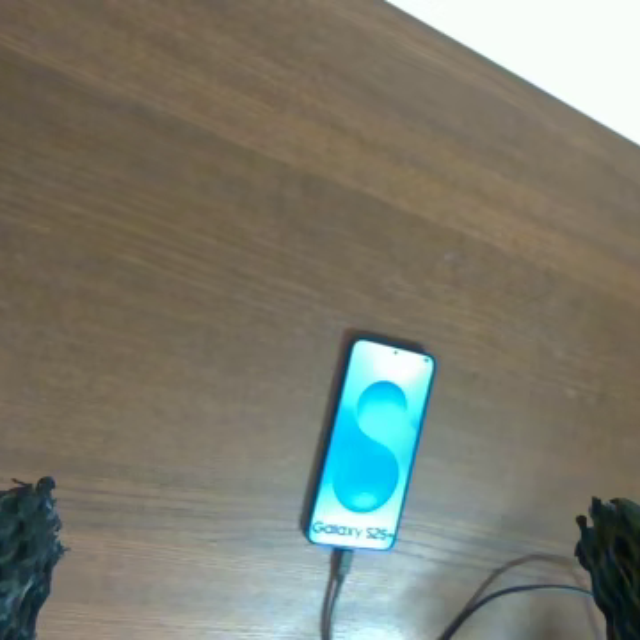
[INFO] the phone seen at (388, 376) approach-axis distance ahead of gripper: 31.2 cm
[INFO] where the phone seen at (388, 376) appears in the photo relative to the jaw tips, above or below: above
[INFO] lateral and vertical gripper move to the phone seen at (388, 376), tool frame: right: 4.3 cm / down: 16.2 cm
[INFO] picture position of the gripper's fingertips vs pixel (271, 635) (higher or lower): higher
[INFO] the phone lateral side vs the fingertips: right
